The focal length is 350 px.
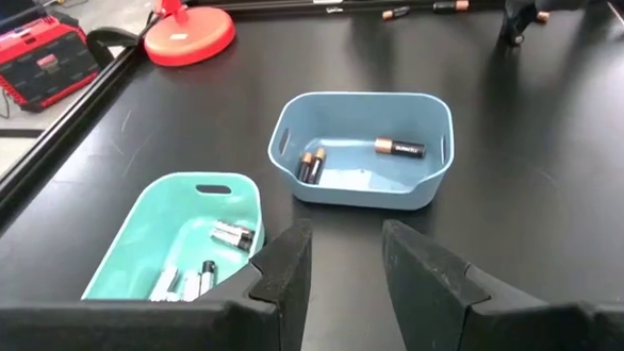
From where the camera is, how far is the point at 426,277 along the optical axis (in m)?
0.072

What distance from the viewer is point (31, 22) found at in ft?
8.679

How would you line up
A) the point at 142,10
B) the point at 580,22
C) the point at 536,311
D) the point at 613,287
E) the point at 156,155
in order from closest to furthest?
the point at 536,311, the point at 613,287, the point at 156,155, the point at 580,22, the point at 142,10

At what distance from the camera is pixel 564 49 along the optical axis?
45.0 centimetres

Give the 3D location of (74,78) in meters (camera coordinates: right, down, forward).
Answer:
(-1.864, -0.763, 2.704)

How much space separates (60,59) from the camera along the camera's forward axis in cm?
259.2

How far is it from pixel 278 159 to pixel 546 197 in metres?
0.245

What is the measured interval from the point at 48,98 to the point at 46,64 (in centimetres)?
25.1

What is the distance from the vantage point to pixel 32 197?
0.401m

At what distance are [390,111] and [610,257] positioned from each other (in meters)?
0.217

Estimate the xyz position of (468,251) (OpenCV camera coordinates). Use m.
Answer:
(0.130, 0.063, 0.284)

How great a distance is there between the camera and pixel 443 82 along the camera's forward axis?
0.437 meters

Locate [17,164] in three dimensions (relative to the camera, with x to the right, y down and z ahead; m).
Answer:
(-0.361, -0.014, 0.423)

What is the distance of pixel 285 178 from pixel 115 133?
29.0cm

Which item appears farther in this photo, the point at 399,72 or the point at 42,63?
the point at 42,63

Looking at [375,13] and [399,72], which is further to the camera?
[375,13]

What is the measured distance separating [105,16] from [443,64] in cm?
377.0

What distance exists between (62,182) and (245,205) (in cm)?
26.0

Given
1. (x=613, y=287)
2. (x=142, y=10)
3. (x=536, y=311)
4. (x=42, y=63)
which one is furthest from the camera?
(x=142, y=10)

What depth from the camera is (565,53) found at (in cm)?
44.3

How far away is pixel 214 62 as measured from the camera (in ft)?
1.798

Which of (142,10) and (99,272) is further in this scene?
(142,10)

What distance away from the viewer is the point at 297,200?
0.343 metres
